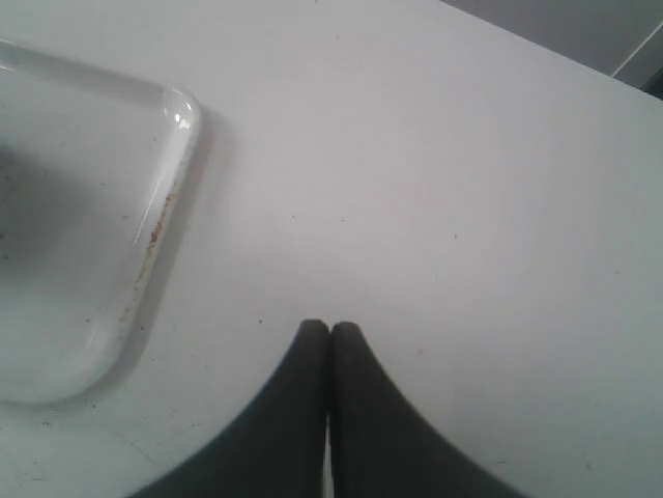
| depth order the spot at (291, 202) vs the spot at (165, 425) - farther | the spot at (291, 202) |
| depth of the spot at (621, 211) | 0.370 m |
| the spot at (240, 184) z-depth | 0.306 m |
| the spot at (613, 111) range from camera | 0.428 m |
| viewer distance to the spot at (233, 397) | 0.244 m |
